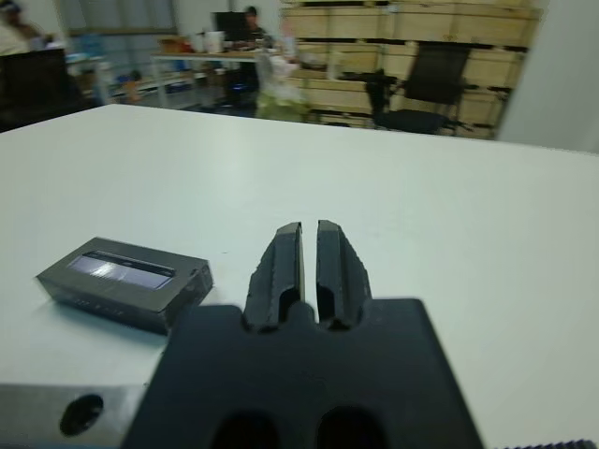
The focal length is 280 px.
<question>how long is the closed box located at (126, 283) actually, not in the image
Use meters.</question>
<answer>0.116 m</answer>
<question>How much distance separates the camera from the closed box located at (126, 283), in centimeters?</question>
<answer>19.1 cm</answer>
